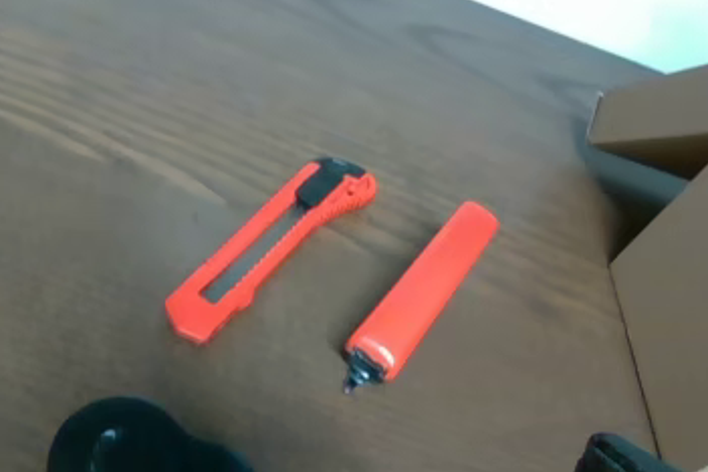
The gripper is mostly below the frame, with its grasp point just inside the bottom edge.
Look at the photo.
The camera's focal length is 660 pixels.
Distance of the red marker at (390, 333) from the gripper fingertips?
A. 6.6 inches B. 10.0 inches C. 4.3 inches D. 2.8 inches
A.
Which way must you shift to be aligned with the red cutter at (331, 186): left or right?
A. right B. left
A.
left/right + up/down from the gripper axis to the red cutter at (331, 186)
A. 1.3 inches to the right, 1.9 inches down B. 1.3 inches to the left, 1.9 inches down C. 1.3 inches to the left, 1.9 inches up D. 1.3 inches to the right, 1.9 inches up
A.
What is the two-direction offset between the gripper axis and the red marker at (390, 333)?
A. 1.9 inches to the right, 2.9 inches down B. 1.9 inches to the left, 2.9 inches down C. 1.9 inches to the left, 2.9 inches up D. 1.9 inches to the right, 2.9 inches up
A.
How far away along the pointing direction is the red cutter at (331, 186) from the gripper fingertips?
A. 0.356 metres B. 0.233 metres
B.
